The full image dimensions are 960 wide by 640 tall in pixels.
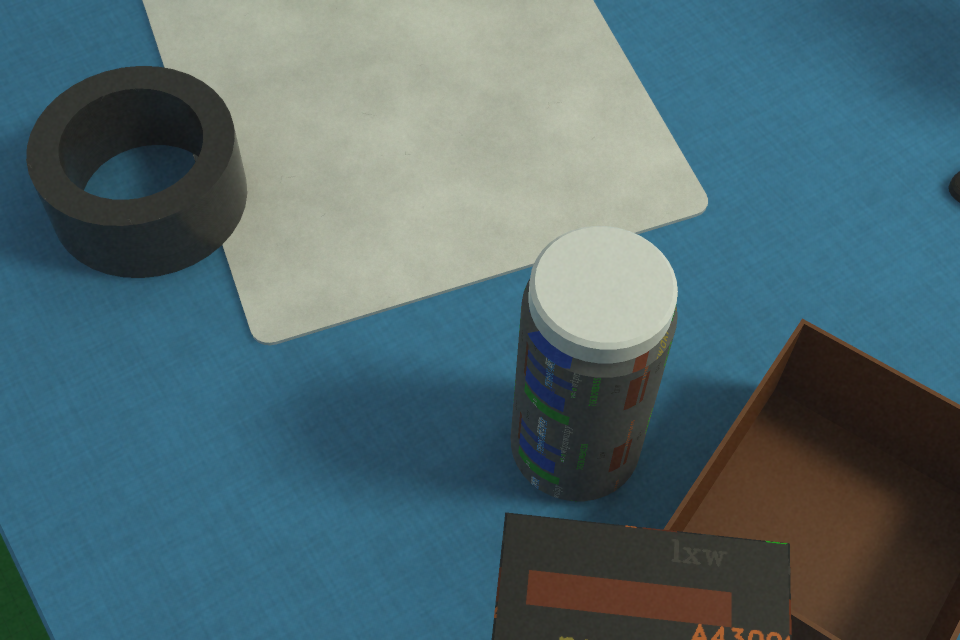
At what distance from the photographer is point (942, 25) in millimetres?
798

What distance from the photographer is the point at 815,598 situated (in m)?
0.60

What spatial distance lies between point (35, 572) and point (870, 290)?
1.492 feet

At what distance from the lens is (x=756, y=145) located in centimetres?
74.4

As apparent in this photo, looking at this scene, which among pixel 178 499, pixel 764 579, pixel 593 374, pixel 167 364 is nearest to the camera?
pixel 764 579

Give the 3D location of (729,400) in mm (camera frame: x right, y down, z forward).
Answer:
(129, 42, 655)

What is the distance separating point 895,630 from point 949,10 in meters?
0.42

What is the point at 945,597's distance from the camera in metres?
0.60

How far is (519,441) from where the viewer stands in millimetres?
603

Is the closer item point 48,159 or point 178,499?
point 178,499

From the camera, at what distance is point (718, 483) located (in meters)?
0.63

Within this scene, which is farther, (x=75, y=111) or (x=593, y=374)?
(x=75, y=111)

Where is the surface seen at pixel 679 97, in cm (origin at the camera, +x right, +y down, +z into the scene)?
(12.0, -13.4, 76.3)

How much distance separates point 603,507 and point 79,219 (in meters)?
0.30

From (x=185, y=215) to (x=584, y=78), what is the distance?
259mm

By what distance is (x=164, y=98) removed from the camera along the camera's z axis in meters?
0.70

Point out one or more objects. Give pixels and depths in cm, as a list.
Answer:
- jar (590,360): 50.6 cm

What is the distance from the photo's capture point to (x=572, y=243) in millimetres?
522
